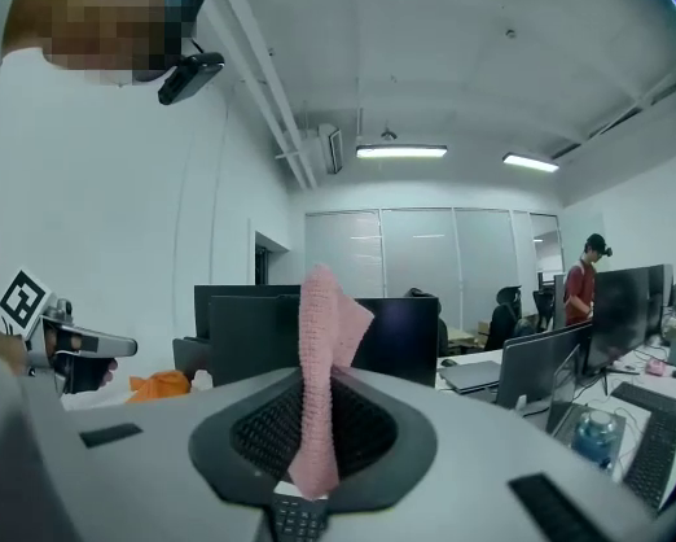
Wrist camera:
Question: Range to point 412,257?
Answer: About 2.89m.

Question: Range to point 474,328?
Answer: About 2.73m.

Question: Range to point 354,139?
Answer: About 2.87m.

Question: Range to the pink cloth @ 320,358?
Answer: About 0.10m.

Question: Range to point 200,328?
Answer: About 0.70m.

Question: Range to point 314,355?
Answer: About 0.10m.

